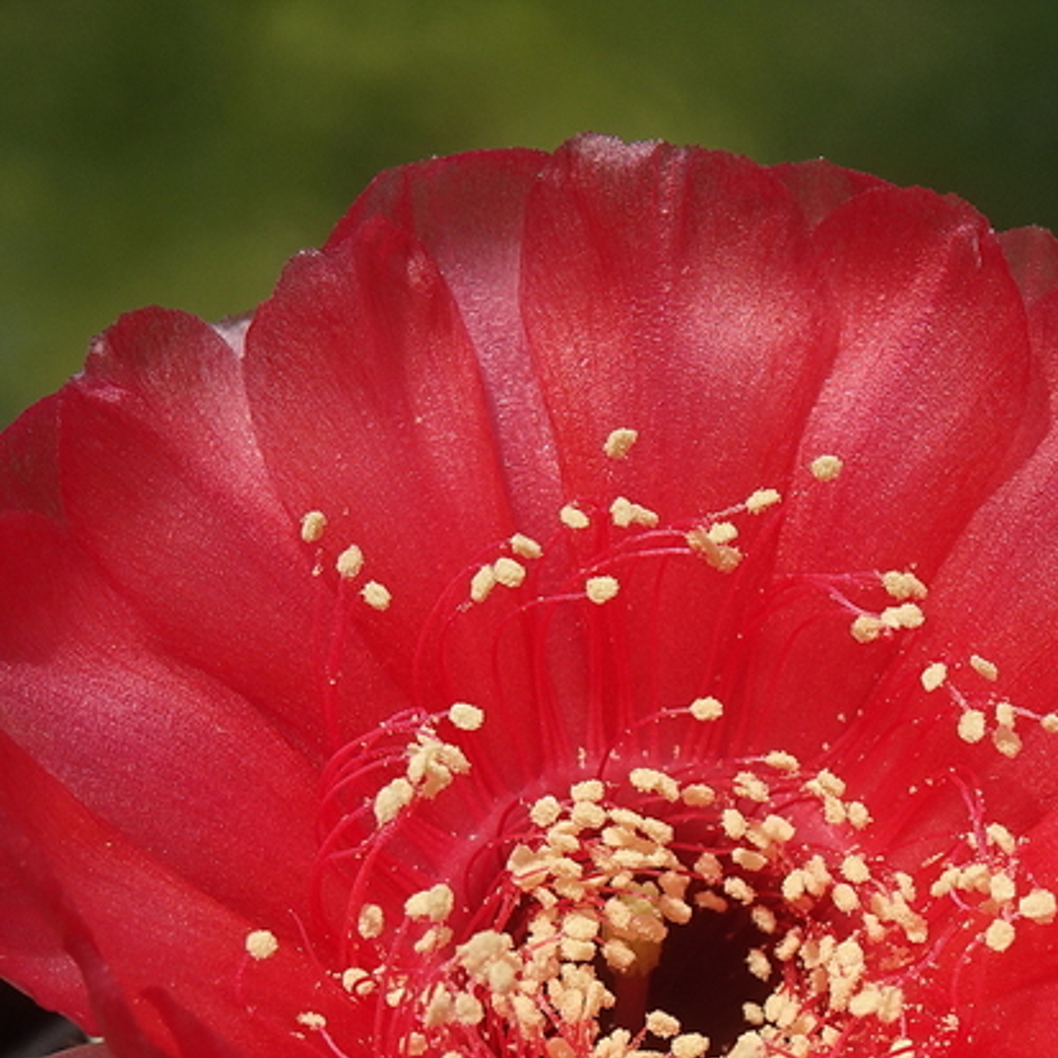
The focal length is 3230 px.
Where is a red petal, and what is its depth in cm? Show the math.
Location: (382, 426)
Edge pixels: (336, 247), (439, 682)
Size in pixels = √((439 - 336)² + (682 - 247)²) = 447 px
True size ≈ 2.2 cm
Depth = focal length × true size / size in pixels = 3230 × 2.2 / 447 = 15.9 cm
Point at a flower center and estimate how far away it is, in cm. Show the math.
Location: (654, 887)
Edge pixels: (254, 941), (1031, 879)
Size in pixels = √((1031 - 254)² + (941 - 879)²) = 779 px
True size ≈ 3.9 cm
Depth = focal length × true size / size in pixels = 3230 × 3.9 / 779 = 16.2 cm
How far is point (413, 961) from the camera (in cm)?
16.2
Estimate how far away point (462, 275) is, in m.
0.160
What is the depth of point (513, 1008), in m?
0.159
